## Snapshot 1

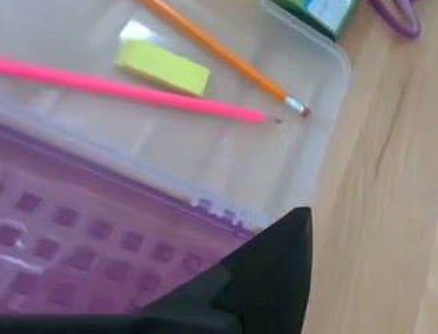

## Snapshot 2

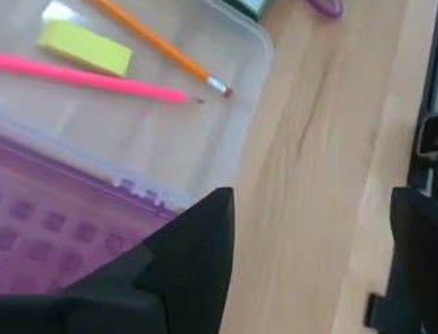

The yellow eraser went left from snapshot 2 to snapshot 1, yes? no
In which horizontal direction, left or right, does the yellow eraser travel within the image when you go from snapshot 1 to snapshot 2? left
